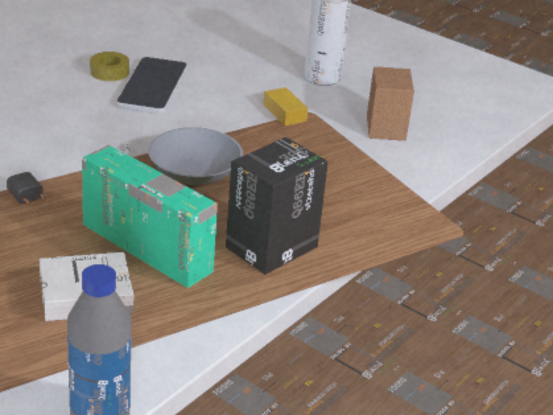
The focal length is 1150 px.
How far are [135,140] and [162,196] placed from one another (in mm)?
285

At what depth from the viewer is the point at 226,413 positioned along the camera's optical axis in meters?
2.285

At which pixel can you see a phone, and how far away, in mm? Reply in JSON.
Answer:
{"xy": [152, 85], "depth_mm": 1596}

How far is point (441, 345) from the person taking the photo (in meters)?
2.513

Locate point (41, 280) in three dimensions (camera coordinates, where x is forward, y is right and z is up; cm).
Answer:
(119.8, -24.7, -7.7)

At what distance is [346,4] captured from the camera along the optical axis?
5.197 feet

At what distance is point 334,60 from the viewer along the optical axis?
1.625 m

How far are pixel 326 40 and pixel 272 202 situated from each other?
1.490 feet

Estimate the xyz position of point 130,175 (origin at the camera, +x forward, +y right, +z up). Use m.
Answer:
(1.247, -0.159, 0.035)

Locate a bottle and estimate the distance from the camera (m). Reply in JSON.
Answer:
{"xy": [99, 354], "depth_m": 0.997}

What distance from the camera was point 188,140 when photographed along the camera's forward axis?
4.793 feet

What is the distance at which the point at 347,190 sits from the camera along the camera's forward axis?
1.425 m

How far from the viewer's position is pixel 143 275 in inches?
49.31

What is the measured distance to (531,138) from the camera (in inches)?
63.59

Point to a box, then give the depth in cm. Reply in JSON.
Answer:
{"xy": [390, 103], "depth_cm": 150.6}
